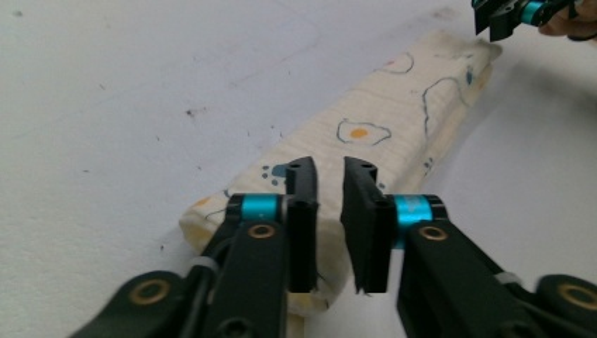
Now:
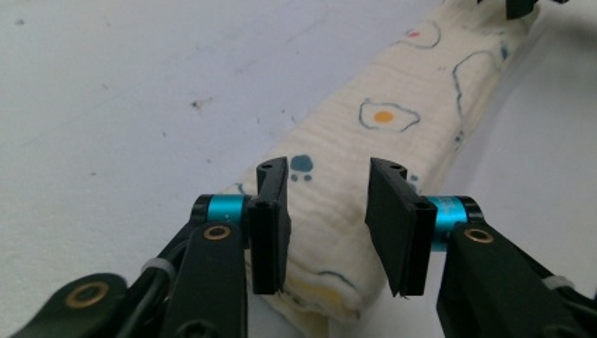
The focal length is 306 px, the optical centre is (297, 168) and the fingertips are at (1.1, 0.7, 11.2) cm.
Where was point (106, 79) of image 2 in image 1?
[103, 80]
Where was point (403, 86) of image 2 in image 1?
[377, 107]
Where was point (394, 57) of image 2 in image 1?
[372, 82]
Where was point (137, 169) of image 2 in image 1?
[129, 170]
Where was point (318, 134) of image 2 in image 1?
[298, 147]
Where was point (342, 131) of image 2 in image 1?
[321, 145]
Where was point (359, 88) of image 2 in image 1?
[339, 109]
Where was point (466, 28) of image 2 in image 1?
[438, 56]
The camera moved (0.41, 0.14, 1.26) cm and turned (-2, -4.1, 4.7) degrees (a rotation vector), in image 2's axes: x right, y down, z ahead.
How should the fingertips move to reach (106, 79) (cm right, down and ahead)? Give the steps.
Match in image 1: (103, 80)
Lens distortion: small
With the camera's turn undone = (103, 80) rotated by (2, 4.1, -4.7) degrees = (124, 87)
Parallax in x = 124 - 106 = 18 px
Pixels from centre = 124 - 297 = -173 px
Depth = (focal length × move right - pixels from centre × move ahead) / parallax = (306 × 0.41 - (-173) × 1.26) / 18 = (125.46 - (-217.98)) / 18 = 343.44 / 18 = 19.1 cm
Right of the camera = (x - centre x) × depth / focal length = (106 - 297) × 19.1 / 306 = -11.9 cm
Down from the camera = (y - centre y) × depth / focal length = (79 - 168) × 19.1 / 306 = -5.6 cm
Offset = (right, down, depth) - fingertips = (-11.9, -5.6, 19.1) - (1.1, 0.7, 11.2) = (-13.0, -6.3, 7.9) cm
Between the fingers? no
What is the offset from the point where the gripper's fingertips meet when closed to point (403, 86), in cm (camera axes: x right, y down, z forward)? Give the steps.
Match in image 1: (377, 107)
Lens distortion: small
With the camera's turn undone = (377, 107) rotated by (2, 4.1, -4.7) degrees = (396, 87)
Parallax in x = 396 - 403 = -7 px, too small to triangulate
Depth ≈ 17.6 cm
Right of the camera = (x - centre x) × depth / focal length = (403 - 297) × 17.6 / 306 = 6.1 cm
Down from the camera = (y - centre y) × depth / focal length = (86 - 168) × 17.6 / 306 = -4.7 cm
Offset = (right, down, depth) - fingertips = (6.1, -4.7, 17.6) - (1.1, 0.7, 11.2) = (5.0, -5.4, 6.4) cm
Between the fingers? no
